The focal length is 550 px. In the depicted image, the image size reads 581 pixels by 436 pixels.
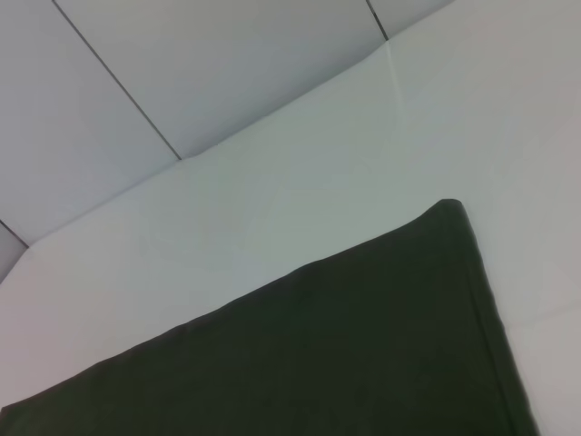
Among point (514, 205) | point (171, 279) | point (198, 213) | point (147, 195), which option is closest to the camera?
point (514, 205)

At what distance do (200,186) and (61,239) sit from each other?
13.80 inches

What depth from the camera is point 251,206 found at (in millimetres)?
645

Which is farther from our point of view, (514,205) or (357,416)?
(514,205)

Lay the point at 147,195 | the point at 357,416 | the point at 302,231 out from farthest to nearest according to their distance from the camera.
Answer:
the point at 147,195
the point at 302,231
the point at 357,416

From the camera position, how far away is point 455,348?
0.317 m

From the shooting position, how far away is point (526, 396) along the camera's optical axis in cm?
28.0

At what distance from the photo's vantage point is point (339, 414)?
334 millimetres

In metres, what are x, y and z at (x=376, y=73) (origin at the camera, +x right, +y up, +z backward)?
(0.108, 0.197, -0.744)

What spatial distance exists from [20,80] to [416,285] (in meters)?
0.770

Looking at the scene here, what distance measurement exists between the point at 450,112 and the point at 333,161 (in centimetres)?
13.5

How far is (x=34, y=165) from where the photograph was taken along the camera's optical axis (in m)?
0.974

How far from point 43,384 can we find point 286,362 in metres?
0.344

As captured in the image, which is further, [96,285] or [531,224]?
[96,285]

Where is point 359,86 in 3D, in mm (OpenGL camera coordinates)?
(86, 178, -742)

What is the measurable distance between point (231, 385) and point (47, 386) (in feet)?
0.932

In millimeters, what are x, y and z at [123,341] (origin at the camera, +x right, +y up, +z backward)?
(-177, -126, -569)

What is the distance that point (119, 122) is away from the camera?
91.7cm

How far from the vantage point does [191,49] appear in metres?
0.838

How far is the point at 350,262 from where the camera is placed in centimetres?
44.3

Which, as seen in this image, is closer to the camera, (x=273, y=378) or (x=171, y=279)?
(x=273, y=378)

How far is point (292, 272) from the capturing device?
1.583 feet

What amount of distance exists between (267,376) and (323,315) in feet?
0.197
